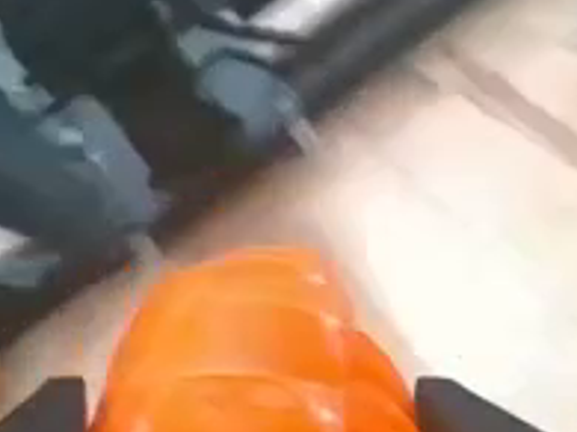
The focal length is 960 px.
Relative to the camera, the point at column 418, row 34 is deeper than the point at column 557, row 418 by 0.232 m.
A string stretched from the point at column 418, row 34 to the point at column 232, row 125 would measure 0.115 m.
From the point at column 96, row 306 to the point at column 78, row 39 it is 0.142 m.
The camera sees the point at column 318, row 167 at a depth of 0.503 m.
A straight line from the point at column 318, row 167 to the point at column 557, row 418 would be 0.224 m long.
